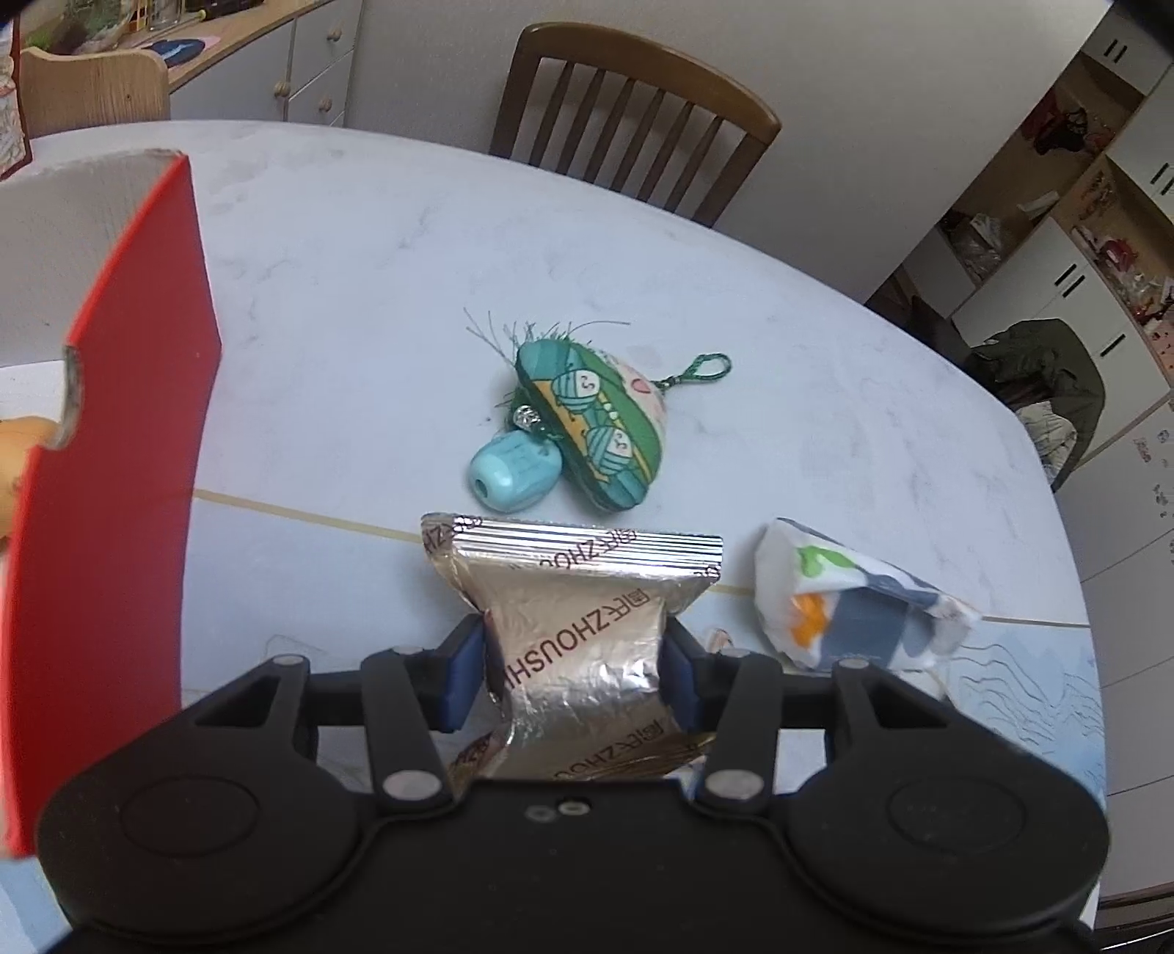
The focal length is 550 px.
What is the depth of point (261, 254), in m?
0.242
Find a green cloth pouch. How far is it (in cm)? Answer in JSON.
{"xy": [595, 426], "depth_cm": 21.2}
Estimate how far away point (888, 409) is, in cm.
36.7
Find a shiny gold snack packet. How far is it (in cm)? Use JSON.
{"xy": [580, 632], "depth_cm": 13.7}
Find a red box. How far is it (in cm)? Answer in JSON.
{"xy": [118, 456], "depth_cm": 11.2}
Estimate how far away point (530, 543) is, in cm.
15.4
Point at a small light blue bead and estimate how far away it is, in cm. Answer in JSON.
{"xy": [514, 481], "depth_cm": 20.9}
